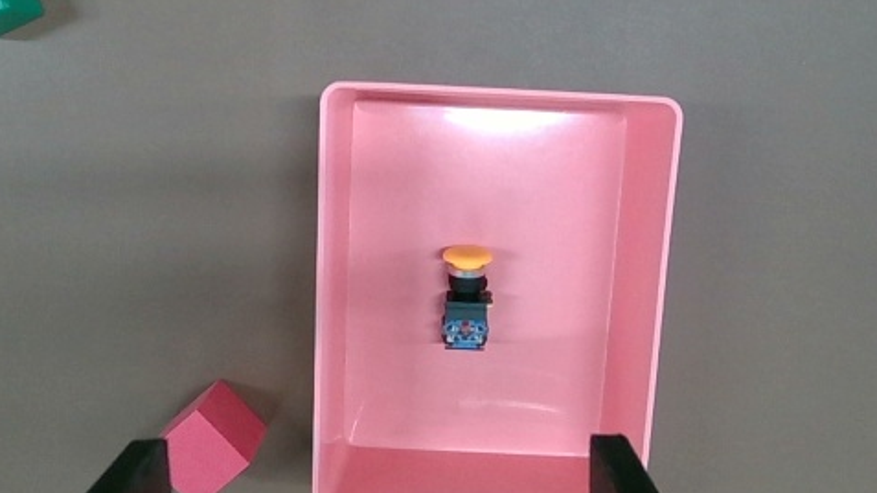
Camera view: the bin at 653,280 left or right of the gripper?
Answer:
right
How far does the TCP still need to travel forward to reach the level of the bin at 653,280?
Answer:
roughly 32.7 cm
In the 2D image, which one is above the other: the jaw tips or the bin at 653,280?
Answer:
the bin at 653,280
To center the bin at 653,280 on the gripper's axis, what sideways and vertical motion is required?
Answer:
right by 17.2 cm, down by 4.1 cm
